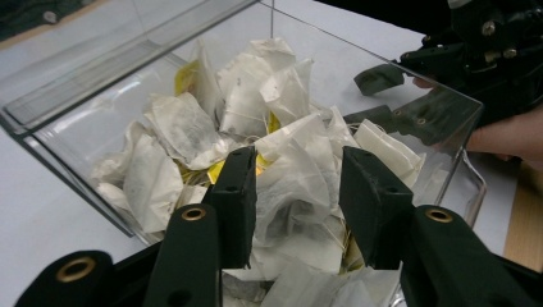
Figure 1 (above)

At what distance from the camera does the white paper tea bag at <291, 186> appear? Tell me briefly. Somewhere near 11.8 centimetres.
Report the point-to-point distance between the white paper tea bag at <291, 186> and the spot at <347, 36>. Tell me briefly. Around 28.9 centimetres.
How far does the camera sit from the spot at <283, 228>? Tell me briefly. 13.6 centimetres, roughly.
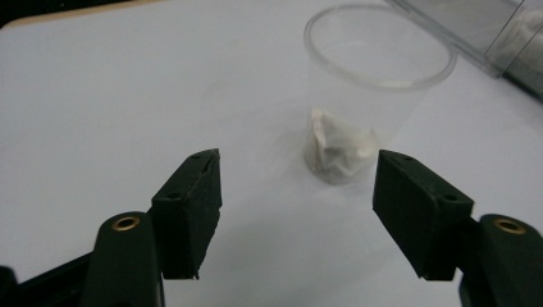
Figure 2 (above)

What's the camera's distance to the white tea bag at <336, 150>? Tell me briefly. I'd say 17.0 centimetres.
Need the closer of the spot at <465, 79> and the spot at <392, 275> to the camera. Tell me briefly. The spot at <392, 275>, it seems.
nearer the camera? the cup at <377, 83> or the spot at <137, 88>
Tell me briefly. The cup at <377, 83> sits closer.
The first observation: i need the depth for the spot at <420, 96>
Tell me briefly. The depth is 15.2 centimetres.
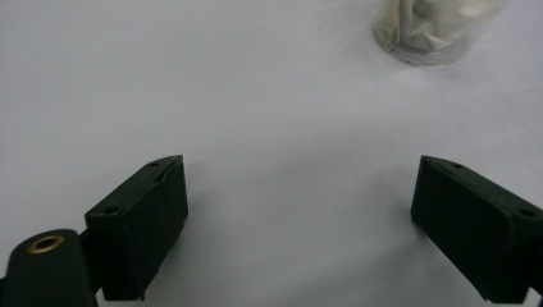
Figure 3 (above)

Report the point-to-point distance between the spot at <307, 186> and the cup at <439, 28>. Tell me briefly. About 9.8 centimetres apart.
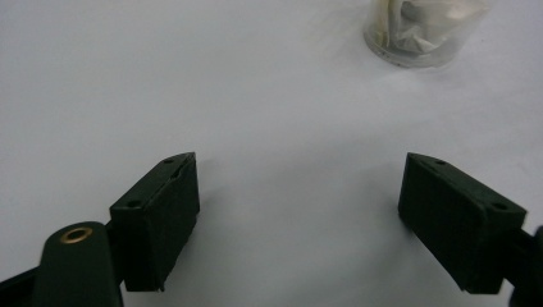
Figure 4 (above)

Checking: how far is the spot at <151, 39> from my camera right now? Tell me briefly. Close to 15.9 centimetres.
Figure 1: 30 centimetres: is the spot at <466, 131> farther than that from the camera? no
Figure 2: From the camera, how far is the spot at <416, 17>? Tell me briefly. It's about 32.5 centimetres away.
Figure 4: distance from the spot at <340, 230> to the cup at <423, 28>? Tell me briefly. Estimated: 10.3 centimetres.
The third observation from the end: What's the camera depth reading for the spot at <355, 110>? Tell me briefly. Its depth is about 13.4 centimetres.
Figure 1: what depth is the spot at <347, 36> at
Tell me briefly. Depth: 34.3 centimetres.
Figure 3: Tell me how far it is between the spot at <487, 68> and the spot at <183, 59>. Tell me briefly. About 15.4 centimetres apart.
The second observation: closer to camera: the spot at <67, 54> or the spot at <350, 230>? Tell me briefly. That's the spot at <350, 230>.
